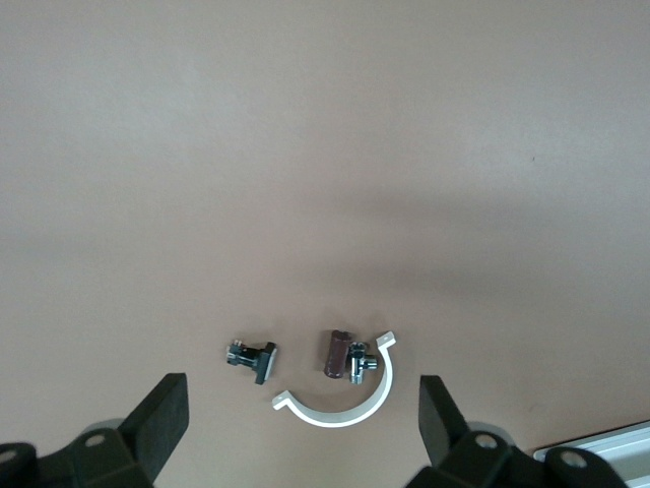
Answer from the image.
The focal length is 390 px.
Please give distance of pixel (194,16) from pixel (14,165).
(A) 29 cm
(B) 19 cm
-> A
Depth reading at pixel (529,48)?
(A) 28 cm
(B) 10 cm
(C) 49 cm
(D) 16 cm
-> C
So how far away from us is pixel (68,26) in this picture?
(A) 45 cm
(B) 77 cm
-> A
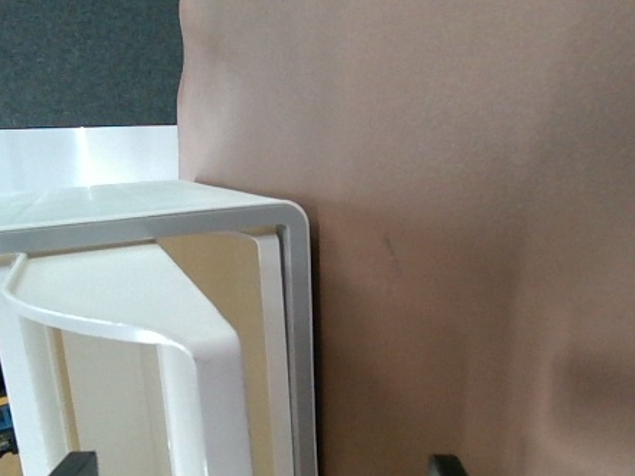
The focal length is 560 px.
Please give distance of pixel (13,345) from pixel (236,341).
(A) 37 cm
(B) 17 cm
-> B
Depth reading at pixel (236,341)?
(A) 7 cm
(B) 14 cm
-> B
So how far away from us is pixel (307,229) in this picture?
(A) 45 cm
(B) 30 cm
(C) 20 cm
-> B
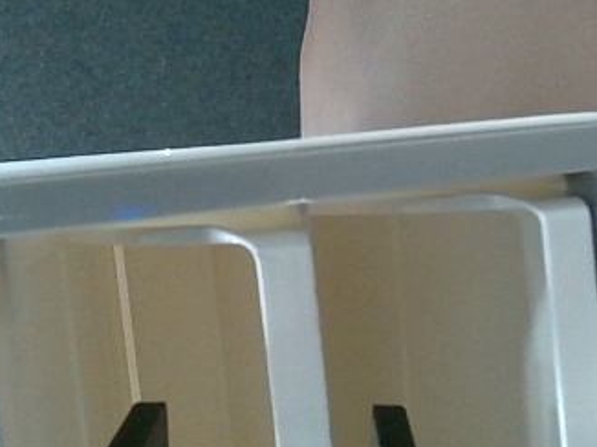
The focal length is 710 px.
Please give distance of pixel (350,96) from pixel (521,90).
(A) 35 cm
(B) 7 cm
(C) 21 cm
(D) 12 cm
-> C
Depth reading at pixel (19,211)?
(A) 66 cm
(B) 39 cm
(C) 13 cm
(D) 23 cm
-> C
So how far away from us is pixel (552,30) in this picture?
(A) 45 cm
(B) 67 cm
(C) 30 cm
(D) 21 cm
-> D
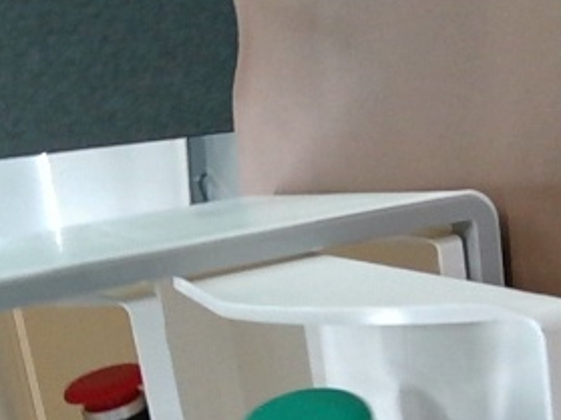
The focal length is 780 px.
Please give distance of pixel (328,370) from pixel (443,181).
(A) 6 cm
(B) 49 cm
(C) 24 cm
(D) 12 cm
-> D
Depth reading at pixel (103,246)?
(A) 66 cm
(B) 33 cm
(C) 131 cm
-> B
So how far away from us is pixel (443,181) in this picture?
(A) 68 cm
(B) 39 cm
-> B
